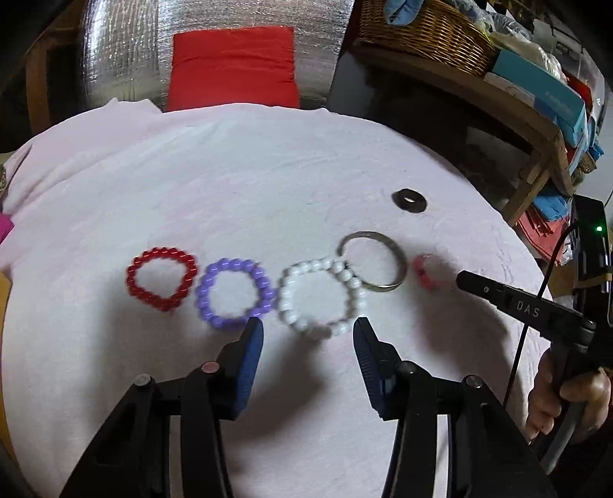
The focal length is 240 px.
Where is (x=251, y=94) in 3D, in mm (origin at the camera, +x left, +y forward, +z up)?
(152, 523, 470)

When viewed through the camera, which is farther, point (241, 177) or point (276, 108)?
point (276, 108)

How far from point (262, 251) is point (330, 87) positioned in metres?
0.909

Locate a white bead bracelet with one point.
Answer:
(323,297)

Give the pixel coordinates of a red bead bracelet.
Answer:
(163, 278)

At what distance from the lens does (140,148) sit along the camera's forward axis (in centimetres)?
29.3

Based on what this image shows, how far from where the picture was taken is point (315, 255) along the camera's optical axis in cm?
19.6

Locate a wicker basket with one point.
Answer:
(425, 34)

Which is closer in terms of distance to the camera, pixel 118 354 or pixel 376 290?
pixel 118 354

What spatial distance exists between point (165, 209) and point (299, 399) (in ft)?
0.683

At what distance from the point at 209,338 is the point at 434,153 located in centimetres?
63.8

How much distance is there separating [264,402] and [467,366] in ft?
0.537

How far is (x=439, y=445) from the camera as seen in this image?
108 millimetres

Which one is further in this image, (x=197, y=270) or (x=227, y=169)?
(x=227, y=169)

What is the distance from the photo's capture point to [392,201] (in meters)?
0.280

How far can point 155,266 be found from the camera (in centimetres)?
16.4

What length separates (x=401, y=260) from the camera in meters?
0.213

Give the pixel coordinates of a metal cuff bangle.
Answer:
(377, 264)

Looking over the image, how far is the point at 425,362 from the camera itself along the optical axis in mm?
150

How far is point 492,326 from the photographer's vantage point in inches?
7.16

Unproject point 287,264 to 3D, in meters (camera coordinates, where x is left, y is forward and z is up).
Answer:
(0.014, 0.186, -0.001)

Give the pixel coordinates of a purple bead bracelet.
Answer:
(235,293)
